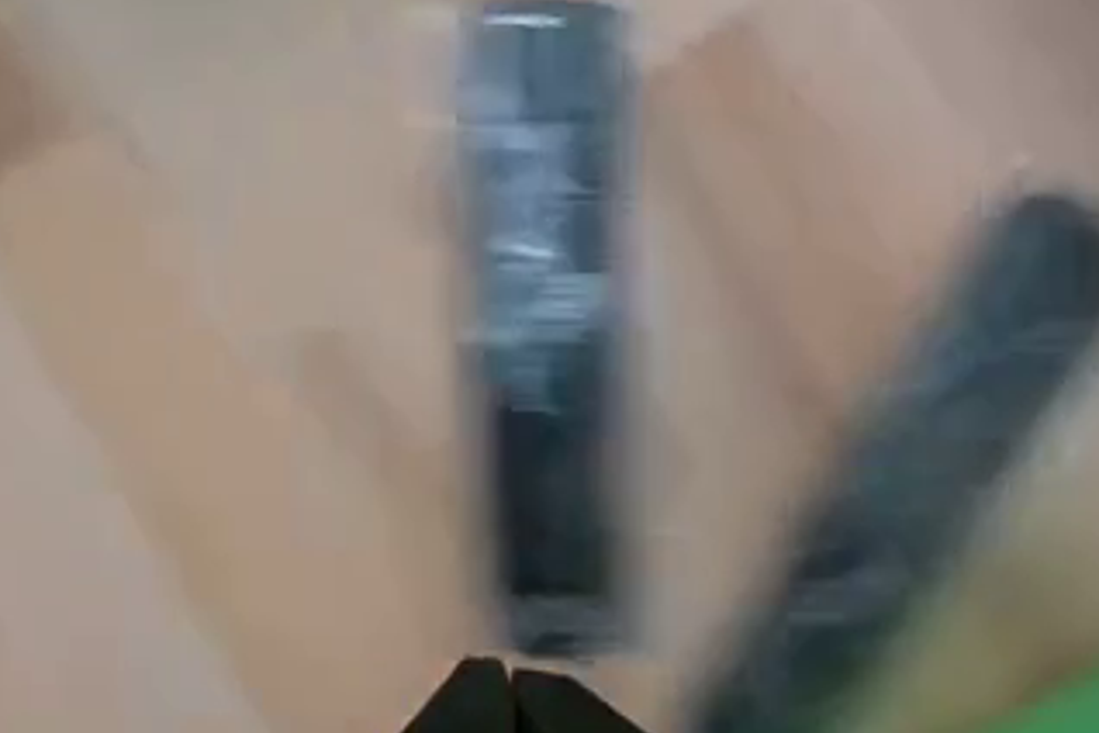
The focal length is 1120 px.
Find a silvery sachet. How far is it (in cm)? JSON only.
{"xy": [537, 302], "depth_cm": 21.8}
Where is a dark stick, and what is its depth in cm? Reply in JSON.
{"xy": [903, 478], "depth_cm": 21.0}
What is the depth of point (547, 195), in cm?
21.7
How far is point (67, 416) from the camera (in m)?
0.237
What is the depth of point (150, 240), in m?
0.231
